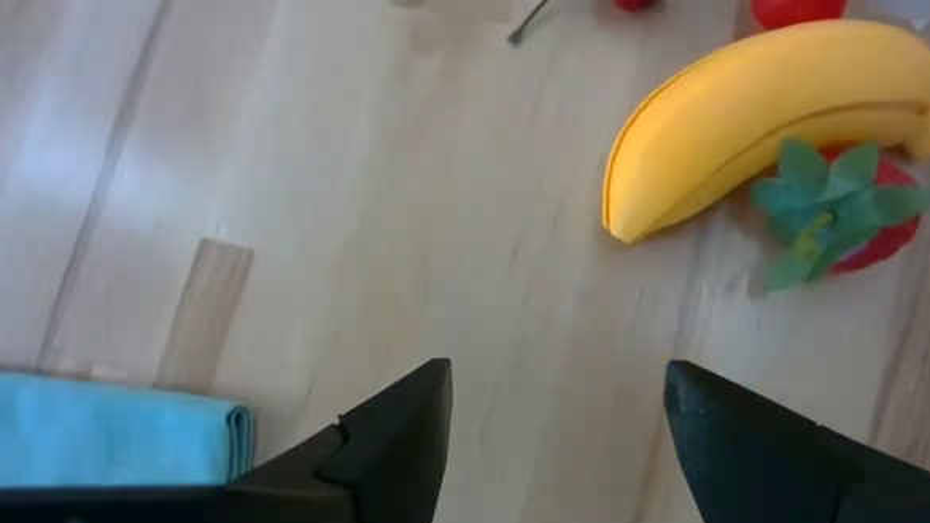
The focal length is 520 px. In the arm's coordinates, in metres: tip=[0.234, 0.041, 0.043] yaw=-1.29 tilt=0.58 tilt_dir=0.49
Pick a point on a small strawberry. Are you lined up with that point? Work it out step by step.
Small strawberry: pixel (843, 204)
Where the gripper would land: (568, 386)
Offset right in the picture ≈ 0.069 m
Offset up in the picture ≈ 0.043 m
Picture right, in the arm's axes = (cos(yaw), sin(yaw)) = (cos(-1.29), sin(-1.29)) = (0.277, -0.961)
Picture up, in the arm's axes = (-sin(yaw), cos(yaw)) = (0.961, 0.277)
Move = offset right × picture right + offset up × picture up = 0.069 × (0.277, -0.961) + 0.043 × (0.961, 0.277) = (0.060, -0.054) m
Goal = tip + move = (0.234, 0.041) + (0.060, -0.054) = (0.294, -0.013) m
Distance to move = √(0.060² + (-0.054)²) = 0.081 m
Lined up (within 0.02 m)? 0.081 ≥ 0.02, so no
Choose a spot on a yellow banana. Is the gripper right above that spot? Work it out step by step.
Yellow banana: pixel (832, 81)
Where the gripper would land: (568, 386)
Offset right in the picture ≈ 0.068 m
Offset up in the picture ≈ 0.072 m
Picture right, in the arm's axes = (cos(yaw), sin(yaw)) = (cos(-1.29), sin(-1.29)) = (0.277, -0.961)
Picture up, in the arm's axes = (-sin(yaw), cos(yaw)) = (0.961, 0.277)
Move = offset right × picture right + offset up × picture up = 0.068 × (0.277, -0.961) + 0.072 × (0.961, 0.277) = (0.088, -0.045) m
Goal = tip + move = (0.234, 0.041) + (0.088, -0.045) = (0.322, -0.004) m
Distance to move = √(0.088² + (-0.045)²) = 0.099 m
Lined up (within 0.02 m)? 0.099 ≥ 0.02, so no
